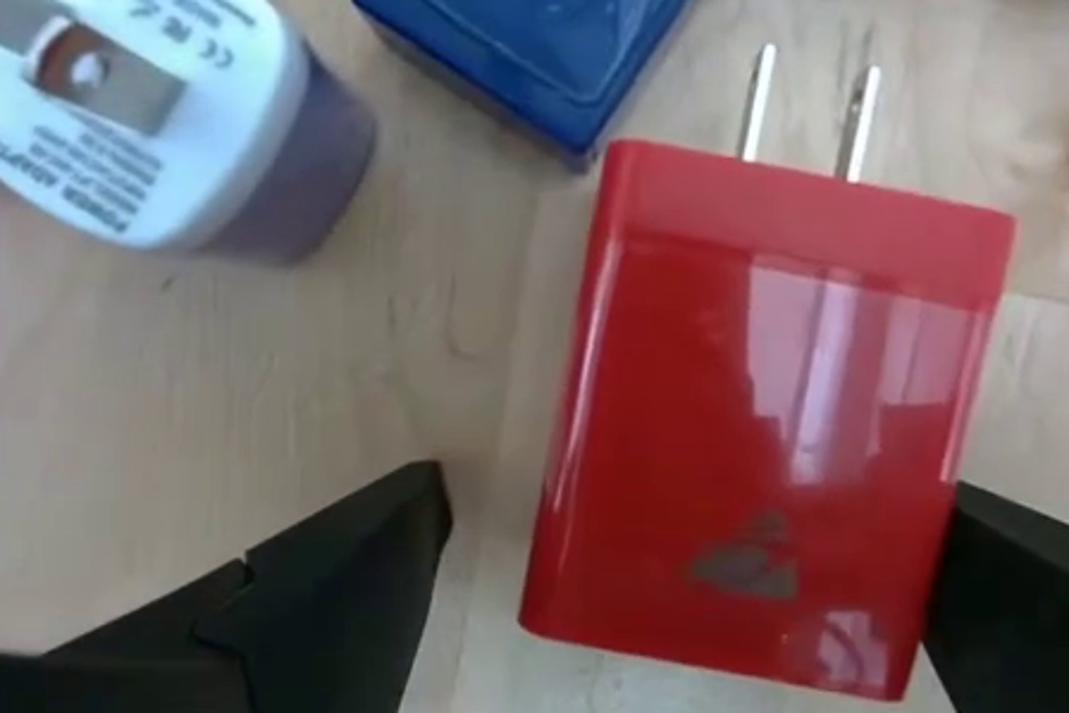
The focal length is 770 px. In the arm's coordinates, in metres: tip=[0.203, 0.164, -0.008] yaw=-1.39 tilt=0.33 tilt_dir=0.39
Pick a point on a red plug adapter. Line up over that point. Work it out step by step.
Red plug adapter: pixel (774, 406)
Going straight down, the gripper lands at: (657, 489)
Offset right in the picture ≈ 0.012 m
Offset up in the picture ≈ 0.014 m
Picture right, in the arm's axes = (cos(yaw), sin(yaw)) = (cos(-1.39), sin(-1.39)) = (0.180, -0.984)
Picture up, in the arm's axes = (-sin(yaw), cos(yaw)) = (0.984, 0.180)
Move = offset right * picture right + offset up * picture up = 0.012 * (0.180, -0.984) + 0.014 * (0.984, 0.180) = (0.016, -0.009) m
Goal = tip + move = (0.203, 0.164) + (0.016, -0.009) = (0.219, 0.155) m
Length of the move = sqrt(0.016^2 + (-0.009)^2) = 0.018 m
Lined up to begin with (within 0.02 m)? 0.018 < 0.02, so yes
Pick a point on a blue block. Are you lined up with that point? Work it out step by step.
Blue block: pixel (542, 15)
Going straight down, the gripper lands at: (657, 489)
Offset right in the picture ≈ -0.014 m
Offset up in the picture ≈ 0.061 m
Picture right, in the arm's axes = (cos(yaw), sin(yaw)) = (cos(-1.39), sin(-1.39)) = (0.180, -0.984)
Picture up, in the arm's axes = (-sin(yaw), cos(yaw)) = (0.984, 0.180)
Move = offset right * picture right + offset up * picture up = -0.014 * (0.180, -0.984) + 0.061 * (0.984, 0.180) = (0.058, 0.025) m
Goal = tip + move = (0.203, 0.164) + (0.058, 0.025) = (0.261, 0.189) m
Length of the move = sqrt(0.058^2 + 0.025^2) = 0.063 m
Lined up (within 0.02 m)? 0.063 >= 0.02, so no
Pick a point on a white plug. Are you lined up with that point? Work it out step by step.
White plug: pixel (139, 84)
Going straight down, the gripper lands at: (657, 489)
Offset right in the picture ≈ -0.051 m
Offset up in the picture ≈ 0.046 m
Picture right, in the arm's axes = (cos(yaw), sin(yaw)) = (cos(-1.39), sin(-1.39)) = (0.180, -0.984)
Picture up, in the arm's axes = (-sin(yaw), cos(yaw)) = (0.984, 0.180)
Move = offset right * picture right + offset up * picture up = -0.051 * (0.180, -0.984) + 0.046 * (0.984, 0.180) = (0.036, 0.058) m
Goal = tip + move = (0.203, 0.164) + (0.036, 0.058) = (0.239, 0.222) m
Length of the move = sqrt(0.036^2 + 0.058^2) = 0.068 m
Lined up (within 0.02 m)? 0.068 >= 0.02, so no
